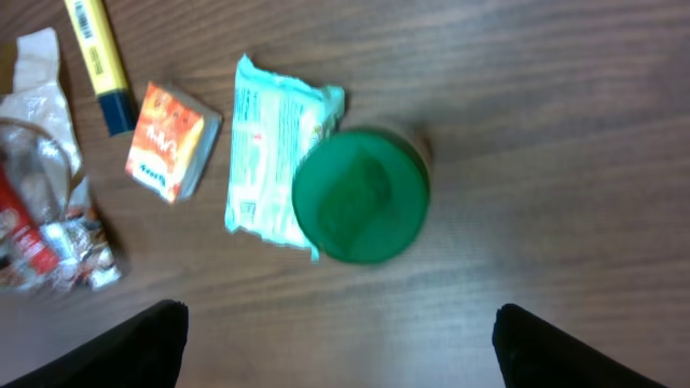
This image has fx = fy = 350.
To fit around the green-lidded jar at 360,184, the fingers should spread 6.5cm.
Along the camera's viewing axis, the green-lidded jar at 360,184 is 16.2cm out.
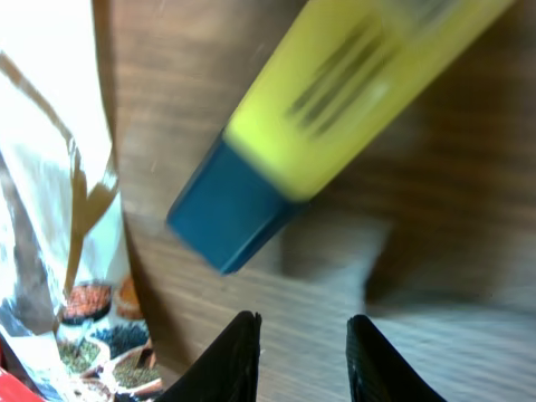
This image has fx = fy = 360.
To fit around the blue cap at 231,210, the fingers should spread 2.3cm.
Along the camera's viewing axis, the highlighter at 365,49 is 5.8cm out.
